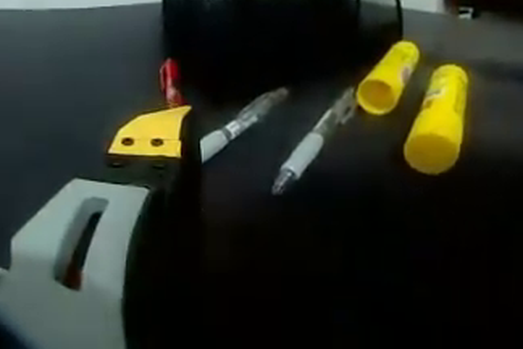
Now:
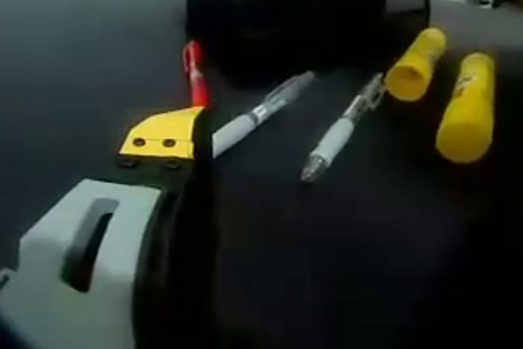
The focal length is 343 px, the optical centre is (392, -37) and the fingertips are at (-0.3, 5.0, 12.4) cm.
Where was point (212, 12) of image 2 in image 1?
[187, 29]
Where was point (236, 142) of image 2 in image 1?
[211, 156]
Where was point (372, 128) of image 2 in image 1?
[343, 140]
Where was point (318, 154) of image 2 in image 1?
[288, 167]
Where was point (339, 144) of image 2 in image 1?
[309, 158]
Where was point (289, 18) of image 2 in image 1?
[262, 35]
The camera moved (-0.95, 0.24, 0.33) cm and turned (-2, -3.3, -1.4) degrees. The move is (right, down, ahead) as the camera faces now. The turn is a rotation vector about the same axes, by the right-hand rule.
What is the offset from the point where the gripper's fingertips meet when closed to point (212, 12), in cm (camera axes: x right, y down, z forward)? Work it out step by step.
In image 1: (187, 29)
Lens distortion: too large to triangulate
Depth: about 25.9 cm
Right of the camera: about -15.2 cm
Down from the camera: about 4.1 cm
Offset = (right, down, depth) - fingertips = (-15.2, 4.1, 25.9) - (-0.3, 5.0, 12.4) = (-14.9, -0.9, 13.5) cm
Between the fingers? no
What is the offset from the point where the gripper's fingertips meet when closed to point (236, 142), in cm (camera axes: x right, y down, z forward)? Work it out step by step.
In image 1: (211, 156)
Lens distortion: too large to triangulate
Depth: about 15.0 cm
Right of the camera: about -8.3 cm
Down from the camera: about 9.5 cm
Offset = (right, down, depth) - fingertips = (-8.3, 9.5, 15.0) - (-0.3, 5.0, 12.4) = (-8.0, 4.5, 2.6) cm
Between the fingers? no
